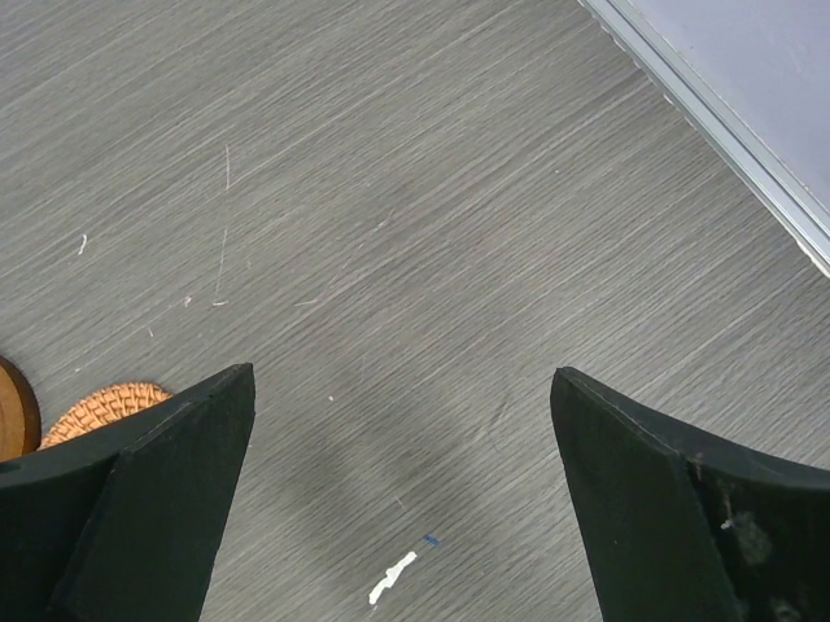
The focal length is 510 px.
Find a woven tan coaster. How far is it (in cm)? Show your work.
Position in the image: (113, 402)
Opposite edges: (52, 427), (157, 385)
Span in pixels = sqrt((157 - 52)^2 + (427 - 385)^2) = 113 px
Real span ≈ 5.9 cm
Depth = focal length * real span / span in pixels = 510 * 5.9 / 113 = 26.6 cm
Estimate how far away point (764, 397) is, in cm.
25.8
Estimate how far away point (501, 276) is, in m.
0.276
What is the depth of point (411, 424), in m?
0.260
